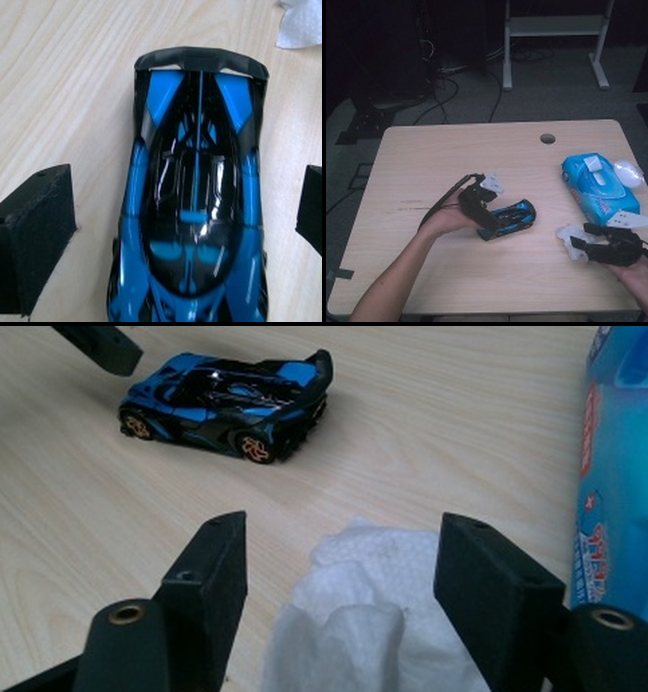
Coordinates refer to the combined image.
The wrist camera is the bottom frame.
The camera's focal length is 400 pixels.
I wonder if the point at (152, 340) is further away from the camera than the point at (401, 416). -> Yes
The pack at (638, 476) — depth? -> 116 millimetres
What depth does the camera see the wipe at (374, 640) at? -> 94 millimetres
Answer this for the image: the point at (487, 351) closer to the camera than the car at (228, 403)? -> No
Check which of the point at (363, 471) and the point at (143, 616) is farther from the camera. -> The point at (363, 471)
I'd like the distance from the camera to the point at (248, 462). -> 226 millimetres
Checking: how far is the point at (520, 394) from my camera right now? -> 233 millimetres
